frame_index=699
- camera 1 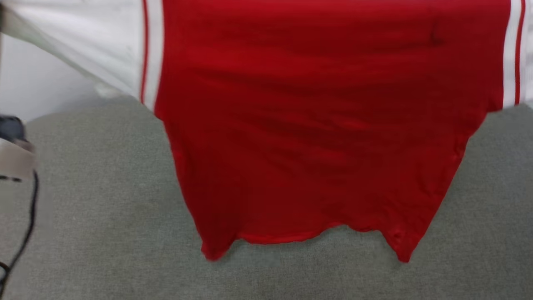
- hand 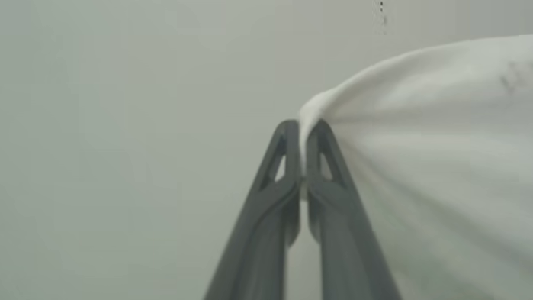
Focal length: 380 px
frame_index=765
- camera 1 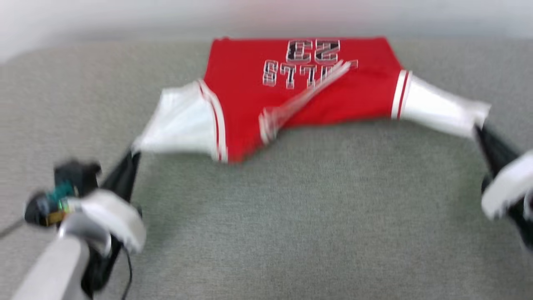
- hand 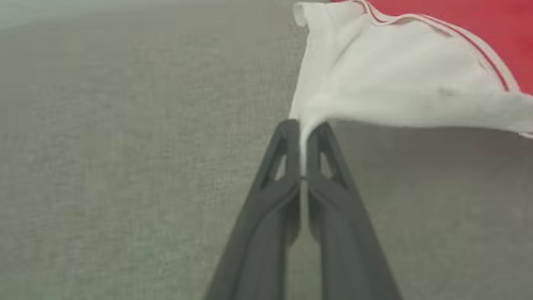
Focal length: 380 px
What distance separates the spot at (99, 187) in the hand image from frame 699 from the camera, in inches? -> roughly 25.0 in
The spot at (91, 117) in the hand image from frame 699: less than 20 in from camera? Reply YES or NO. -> NO
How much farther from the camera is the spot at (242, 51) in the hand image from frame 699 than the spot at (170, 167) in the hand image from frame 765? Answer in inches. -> 14.1 in
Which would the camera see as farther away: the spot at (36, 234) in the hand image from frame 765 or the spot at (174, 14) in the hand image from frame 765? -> the spot at (174, 14) in the hand image from frame 765
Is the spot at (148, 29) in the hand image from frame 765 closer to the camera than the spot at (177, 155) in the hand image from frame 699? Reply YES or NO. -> YES
